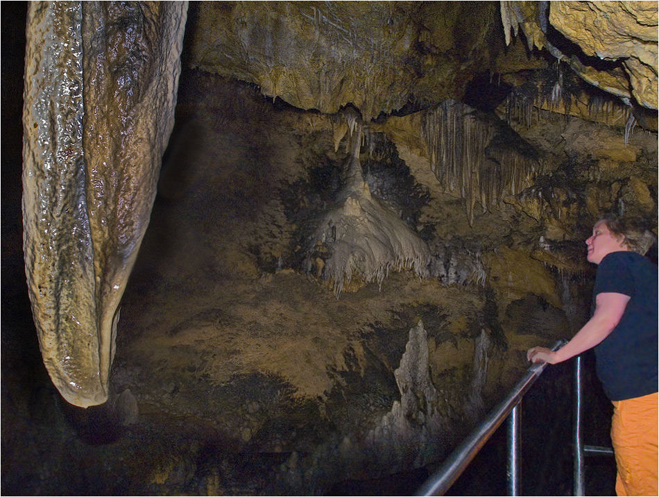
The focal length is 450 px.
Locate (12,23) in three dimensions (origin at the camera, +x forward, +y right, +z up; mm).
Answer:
(2174, -1527, 1083)

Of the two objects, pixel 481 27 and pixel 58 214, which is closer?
pixel 58 214

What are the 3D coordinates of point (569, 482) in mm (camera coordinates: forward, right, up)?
(4637, 2467, -2396)

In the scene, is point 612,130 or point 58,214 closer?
point 58,214

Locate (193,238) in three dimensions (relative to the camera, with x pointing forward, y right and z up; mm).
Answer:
(4941, -1491, 110)

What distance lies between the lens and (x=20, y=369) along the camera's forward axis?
3.29 meters

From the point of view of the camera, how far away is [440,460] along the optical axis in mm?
5848

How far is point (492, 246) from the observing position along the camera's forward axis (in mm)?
5492

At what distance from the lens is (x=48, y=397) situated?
3.64 m

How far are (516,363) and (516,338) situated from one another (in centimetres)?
33

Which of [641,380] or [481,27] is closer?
[641,380]

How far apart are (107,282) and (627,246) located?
5.97ft

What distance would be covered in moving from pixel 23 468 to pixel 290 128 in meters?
3.78

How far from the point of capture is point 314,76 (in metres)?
3.63

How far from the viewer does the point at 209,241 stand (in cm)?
502

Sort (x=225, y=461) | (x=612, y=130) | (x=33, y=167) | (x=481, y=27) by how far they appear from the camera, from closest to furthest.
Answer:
(x=33, y=167) < (x=481, y=27) < (x=612, y=130) < (x=225, y=461)

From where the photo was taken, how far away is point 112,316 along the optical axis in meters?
1.60

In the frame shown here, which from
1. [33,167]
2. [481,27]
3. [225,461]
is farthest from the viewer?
[225,461]

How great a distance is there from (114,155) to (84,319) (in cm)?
56

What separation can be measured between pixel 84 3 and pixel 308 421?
209 inches

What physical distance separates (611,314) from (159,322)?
4605mm

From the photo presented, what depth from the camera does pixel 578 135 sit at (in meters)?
4.34

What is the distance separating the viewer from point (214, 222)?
500 centimetres
